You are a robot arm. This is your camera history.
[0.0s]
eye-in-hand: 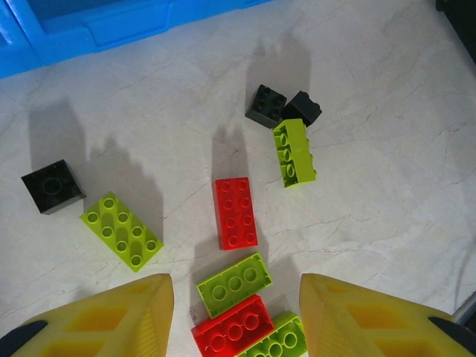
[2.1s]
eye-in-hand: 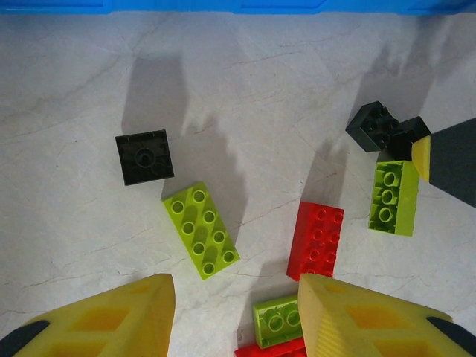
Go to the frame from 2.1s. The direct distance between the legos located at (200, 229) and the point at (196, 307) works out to 7 centimetres.
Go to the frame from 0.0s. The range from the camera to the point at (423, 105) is 38 centimetres.
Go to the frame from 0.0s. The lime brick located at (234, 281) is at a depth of 26 centimetres.
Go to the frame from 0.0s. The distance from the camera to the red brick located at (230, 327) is 24 centimetres.
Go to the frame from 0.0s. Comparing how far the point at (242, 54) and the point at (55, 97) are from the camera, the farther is the point at (242, 54).
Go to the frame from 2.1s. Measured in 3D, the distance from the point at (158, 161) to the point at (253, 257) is 11 centimetres.
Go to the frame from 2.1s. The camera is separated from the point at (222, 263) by 21 centimetres.
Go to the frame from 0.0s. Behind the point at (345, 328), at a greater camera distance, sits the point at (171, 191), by 21 centimetres.
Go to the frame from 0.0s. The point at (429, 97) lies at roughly 39 centimetres from the camera.
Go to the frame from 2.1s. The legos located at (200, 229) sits 20 centimetres from the camera.
